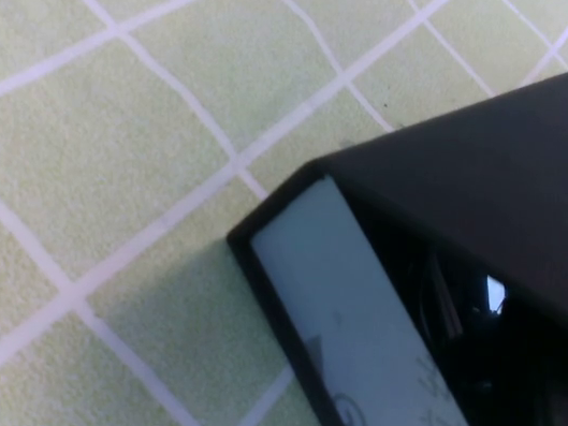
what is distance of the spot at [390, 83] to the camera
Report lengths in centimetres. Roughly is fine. Around 18 centimeters
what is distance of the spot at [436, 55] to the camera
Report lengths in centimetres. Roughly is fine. Around 20 centimeters
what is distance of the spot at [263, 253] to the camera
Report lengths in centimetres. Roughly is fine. Around 12 centimeters
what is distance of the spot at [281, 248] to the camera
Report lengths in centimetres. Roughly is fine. Around 12 centimeters
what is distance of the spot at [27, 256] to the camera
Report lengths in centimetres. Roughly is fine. Around 11 centimeters
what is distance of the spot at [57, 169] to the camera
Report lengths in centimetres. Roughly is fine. Around 12 centimeters
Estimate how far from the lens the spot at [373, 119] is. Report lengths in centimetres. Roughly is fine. Around 17 centimeters
